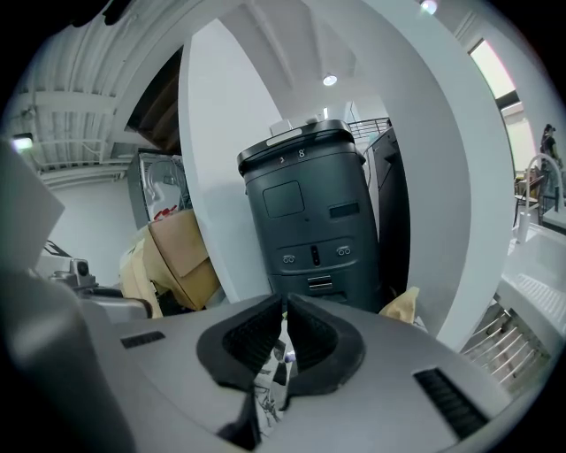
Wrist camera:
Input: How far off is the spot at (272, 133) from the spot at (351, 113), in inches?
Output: about 188.1 inches
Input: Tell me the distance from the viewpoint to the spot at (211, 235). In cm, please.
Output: about 57.1 centimetres
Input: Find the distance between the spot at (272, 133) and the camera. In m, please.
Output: about 1.571 metres
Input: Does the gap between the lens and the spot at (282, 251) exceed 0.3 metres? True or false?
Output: true
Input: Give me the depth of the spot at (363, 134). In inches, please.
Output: about 157.2 inches
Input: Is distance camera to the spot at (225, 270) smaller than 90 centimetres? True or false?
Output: true
